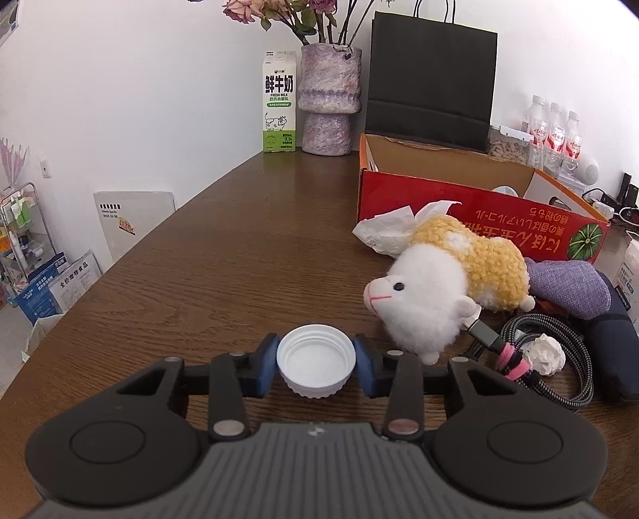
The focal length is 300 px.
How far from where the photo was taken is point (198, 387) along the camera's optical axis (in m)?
0.092

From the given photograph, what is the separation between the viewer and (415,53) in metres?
0.443

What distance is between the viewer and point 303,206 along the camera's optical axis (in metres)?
0.364

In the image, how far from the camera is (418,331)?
0.509ft

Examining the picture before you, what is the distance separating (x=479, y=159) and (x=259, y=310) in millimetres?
435

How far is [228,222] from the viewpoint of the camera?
1.064 ft

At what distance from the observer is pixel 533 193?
0.414m

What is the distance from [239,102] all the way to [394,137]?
40.3cm

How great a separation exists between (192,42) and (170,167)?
0.385 metres

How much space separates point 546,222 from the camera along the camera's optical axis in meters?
0.247

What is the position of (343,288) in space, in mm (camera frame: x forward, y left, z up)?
(233, -21, -17)

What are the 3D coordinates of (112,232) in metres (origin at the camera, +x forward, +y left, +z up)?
(0.981, 0.819, 0.140)

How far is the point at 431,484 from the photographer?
0.132ft

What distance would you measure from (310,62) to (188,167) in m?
0.483

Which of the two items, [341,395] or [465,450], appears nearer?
[465,450]

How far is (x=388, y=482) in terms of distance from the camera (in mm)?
42

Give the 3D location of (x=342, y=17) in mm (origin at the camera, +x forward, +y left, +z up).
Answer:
(490, -55, 557)

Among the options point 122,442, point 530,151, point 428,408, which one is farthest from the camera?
point 530,151

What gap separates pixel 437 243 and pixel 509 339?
83mm

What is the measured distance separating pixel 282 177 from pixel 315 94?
206mm

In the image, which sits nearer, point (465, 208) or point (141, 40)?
point (465, 208)

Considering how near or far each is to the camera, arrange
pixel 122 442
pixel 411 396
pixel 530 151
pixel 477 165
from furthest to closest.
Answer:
pixel 530 151
pixel 477 165
pixel 411 396
pixel 122 442

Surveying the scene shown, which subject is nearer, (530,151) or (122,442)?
(122,442)
